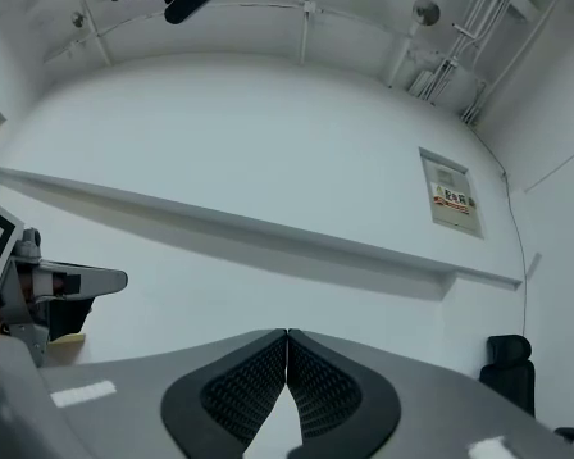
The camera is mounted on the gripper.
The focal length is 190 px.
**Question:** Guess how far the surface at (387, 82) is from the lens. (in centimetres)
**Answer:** roughly 131.3 cm

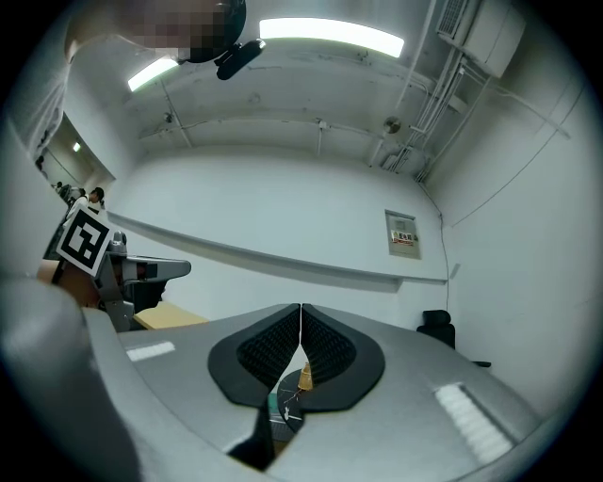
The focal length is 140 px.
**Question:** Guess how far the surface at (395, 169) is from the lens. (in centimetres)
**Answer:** roughly 175.8 cm

